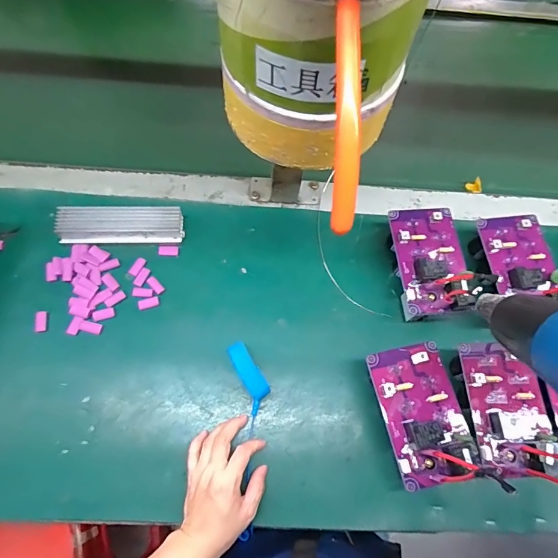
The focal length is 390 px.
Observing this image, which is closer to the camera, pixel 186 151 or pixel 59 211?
pixel 59 211

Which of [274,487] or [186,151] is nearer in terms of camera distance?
[274,487]

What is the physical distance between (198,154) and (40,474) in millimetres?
1392

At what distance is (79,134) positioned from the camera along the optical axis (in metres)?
1.321

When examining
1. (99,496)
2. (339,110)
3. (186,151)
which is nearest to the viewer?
(339,110)

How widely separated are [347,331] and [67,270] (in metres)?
0.362

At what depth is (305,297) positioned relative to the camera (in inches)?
20.29

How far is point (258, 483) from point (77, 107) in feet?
4.085

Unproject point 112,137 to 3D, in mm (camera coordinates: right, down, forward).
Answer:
(-600, -509, 1414)

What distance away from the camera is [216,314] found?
19.53 inches

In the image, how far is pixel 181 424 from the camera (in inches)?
17.65

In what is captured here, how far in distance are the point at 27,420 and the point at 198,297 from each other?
229mm

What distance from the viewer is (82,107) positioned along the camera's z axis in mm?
1221

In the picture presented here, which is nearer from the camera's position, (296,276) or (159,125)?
(296,276)

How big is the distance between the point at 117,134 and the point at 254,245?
3.738 ft

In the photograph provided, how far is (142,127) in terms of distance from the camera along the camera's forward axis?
4.681ft

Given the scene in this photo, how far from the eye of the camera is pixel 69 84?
1.108 meters

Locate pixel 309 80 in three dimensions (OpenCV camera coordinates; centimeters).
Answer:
(1.8, -11.3, 22.2)

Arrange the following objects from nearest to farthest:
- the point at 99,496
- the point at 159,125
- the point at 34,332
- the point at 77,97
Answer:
the point at 99,496, the point at 34,332, the point at 77,97, the point at 159,125

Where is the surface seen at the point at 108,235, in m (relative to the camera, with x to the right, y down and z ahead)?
(-0.219, -0.056, 0.503)

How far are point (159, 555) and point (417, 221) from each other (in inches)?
18.22

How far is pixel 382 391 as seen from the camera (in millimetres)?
422

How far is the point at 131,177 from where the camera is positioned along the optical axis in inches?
22.09
